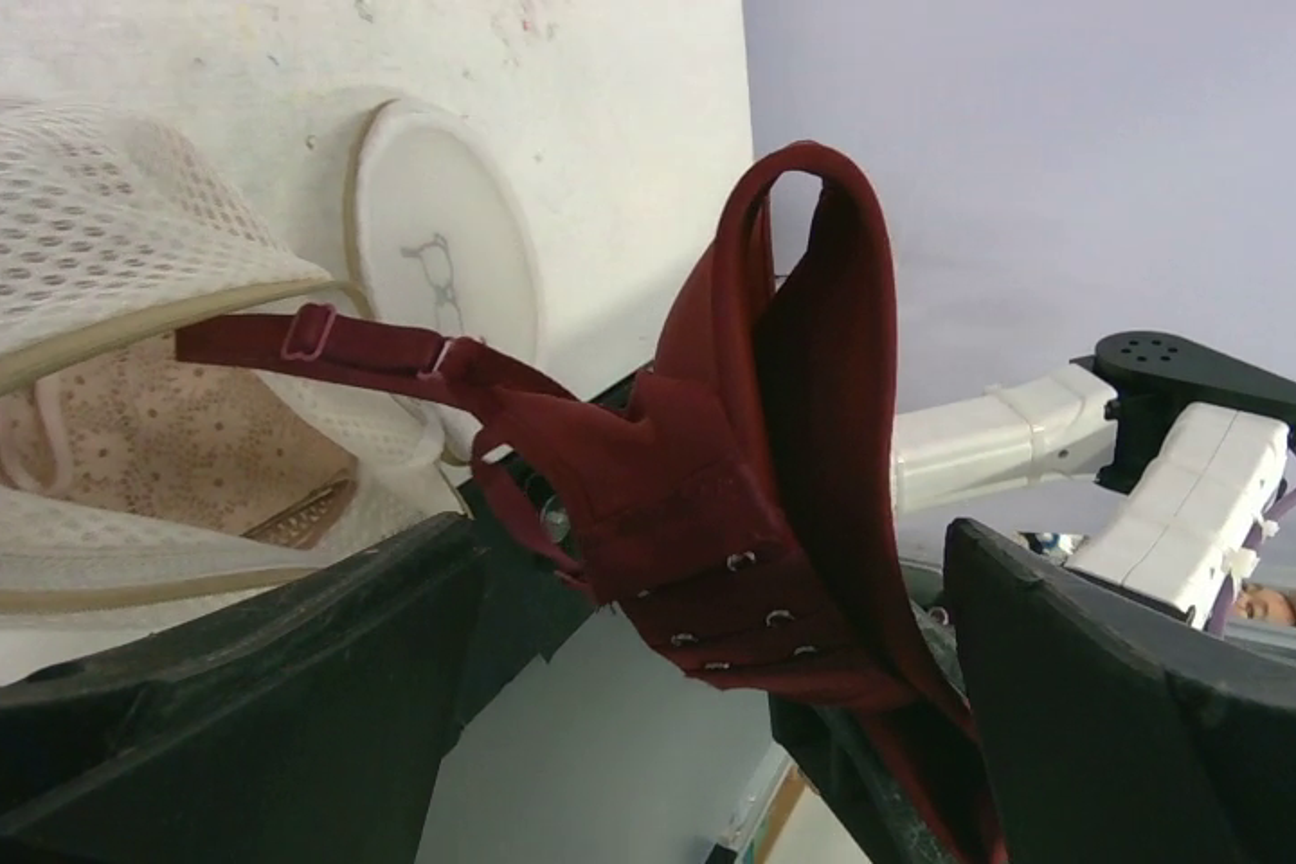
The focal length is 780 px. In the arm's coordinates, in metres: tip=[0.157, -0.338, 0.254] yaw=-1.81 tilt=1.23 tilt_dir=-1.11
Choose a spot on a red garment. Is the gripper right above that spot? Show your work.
Red garment: at (720, 485)
Spot straight below the gripper: (708, 530)
Error right in the picture ≈ -0.015 m
Error up in the picture ≈ 0.014 m
Picture right, in the arm's axes = (cos(yaw), sin(yaw)) = (cos(-1.81), sin(-1.81)) = (-0.237, -0.972)
Picture up, in the arm's axes = (-sin(yaw), cos(yaw)) = (0.972, -0.237)
Move = error right × picture right + error up × picture up = -0.015 × (-0.237, -0.972) + 0.014 × (0.972, -0.237) = (0.017, 0.011) m
New position = tip + move = (0.157, -0.338) + (0.017, 0.011) = (0.174, -0.327) m
Distance to move = √(0.017² + 0.011²) = 0.02025 m
Lined up (within 0.02 m)? 0.02025 ≥ 0.02, so no
